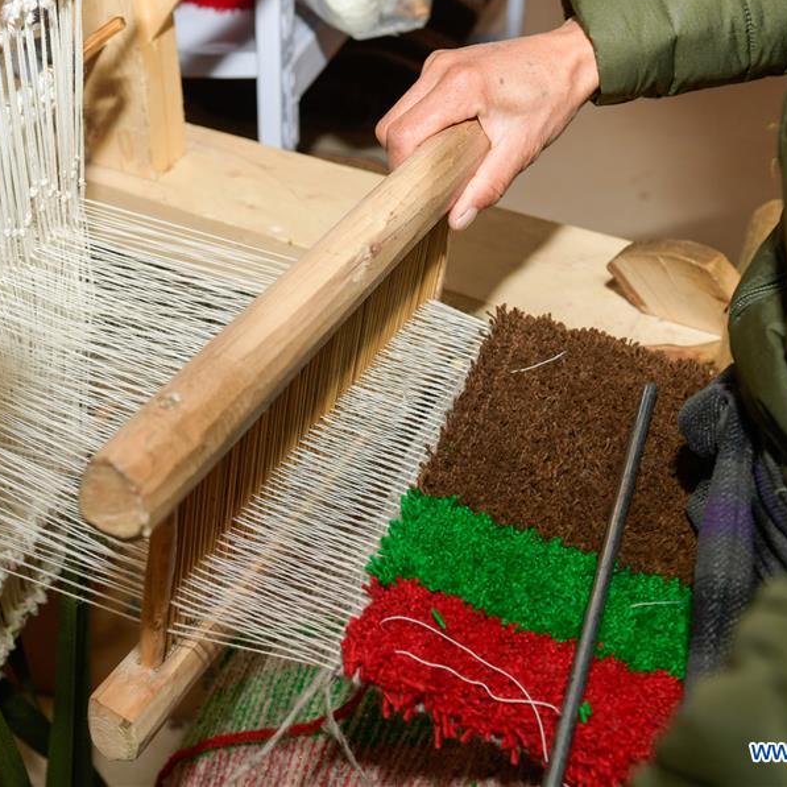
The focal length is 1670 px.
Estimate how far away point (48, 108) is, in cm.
135.8
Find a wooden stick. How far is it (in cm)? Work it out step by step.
Pixel: (270, 343)
Edge pixels: (92, 521), (480, 129)
Apparent span = √((480 − 92)² + (521 − 129)²) = 552 px
True span ≈ 33.3 cm
Depth = focal length × true span / apparent span = 1670 × 33.3 / 552 = 100.7 cm
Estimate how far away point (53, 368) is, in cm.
133.5
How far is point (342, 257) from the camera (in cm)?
109.2
